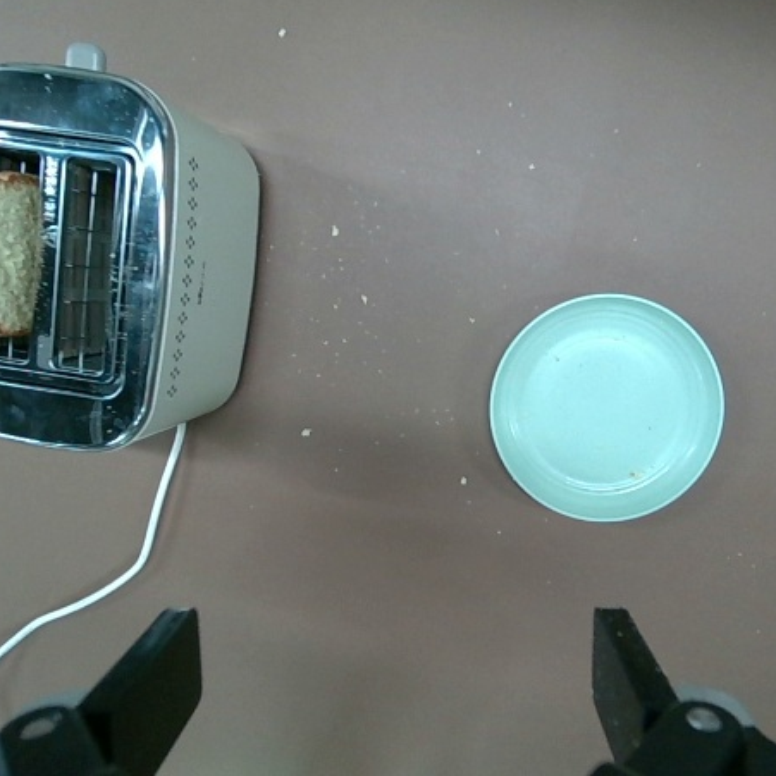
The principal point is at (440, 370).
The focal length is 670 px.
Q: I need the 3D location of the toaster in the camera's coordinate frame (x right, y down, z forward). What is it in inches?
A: (-7.9, -0.4, 17.0)
